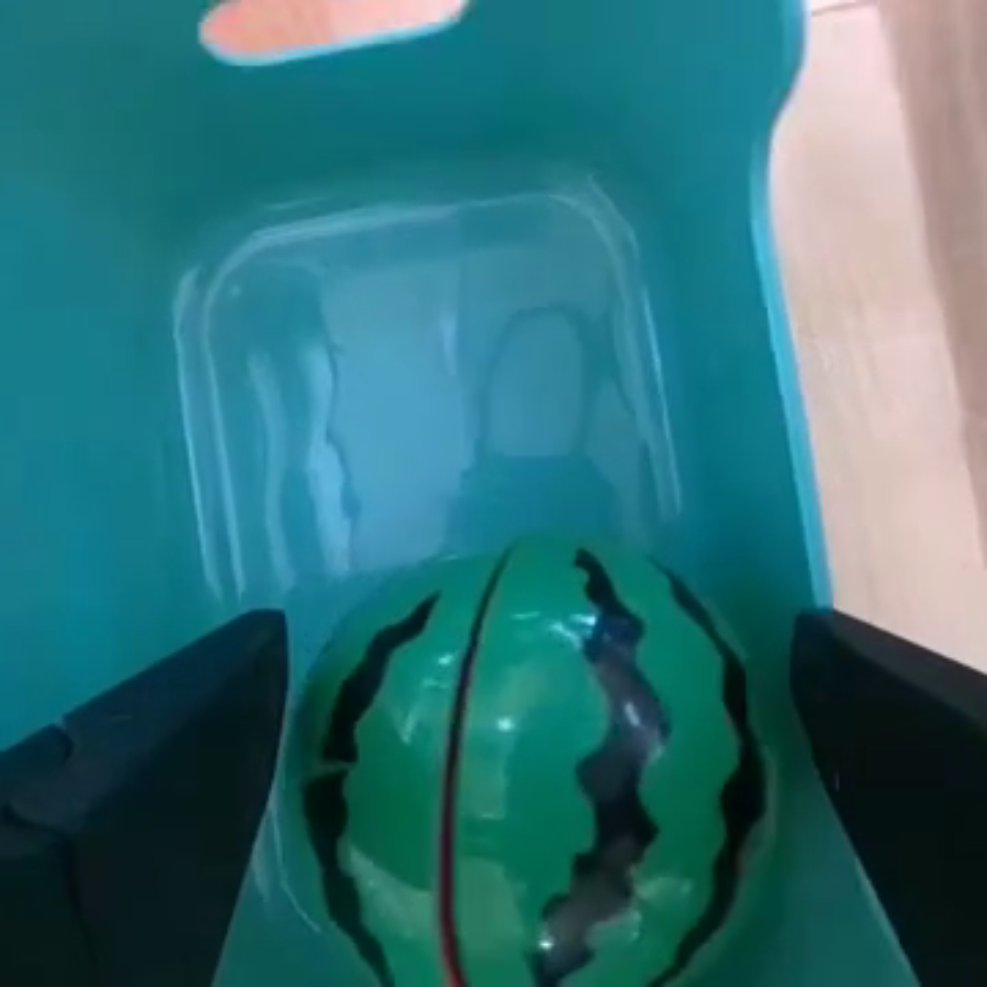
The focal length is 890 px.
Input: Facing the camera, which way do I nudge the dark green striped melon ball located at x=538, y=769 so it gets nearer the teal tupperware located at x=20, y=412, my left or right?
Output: right
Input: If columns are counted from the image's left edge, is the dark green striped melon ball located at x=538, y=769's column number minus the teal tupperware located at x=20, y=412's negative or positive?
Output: positive
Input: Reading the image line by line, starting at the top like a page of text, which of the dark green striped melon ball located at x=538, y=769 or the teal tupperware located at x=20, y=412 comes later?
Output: the dark green striped melon ball
